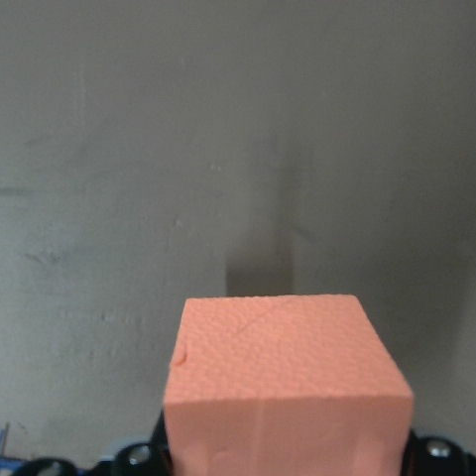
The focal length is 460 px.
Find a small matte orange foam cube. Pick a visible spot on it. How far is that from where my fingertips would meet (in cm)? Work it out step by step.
Where the fingertips would meet: pixel (273, 405), depth ≈ 16.0 cm
Small matte orange foam cube: pixel (287, 386), depth ≈ 11.0 cm
Forward = object depth − fingertip depth = 11.0 − 16.0 = -5.0 cm
Right of the fingertips ≈ -0.1 cm
Down from the fingertips ≈ -2.3 cm
Distance = √(forward² + right² + down²) = √((-5.0)² + (-0.1)² + (-2.3)²) = 5.5 cm
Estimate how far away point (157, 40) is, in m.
0.161
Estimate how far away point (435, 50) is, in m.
0.164
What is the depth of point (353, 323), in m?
0.140
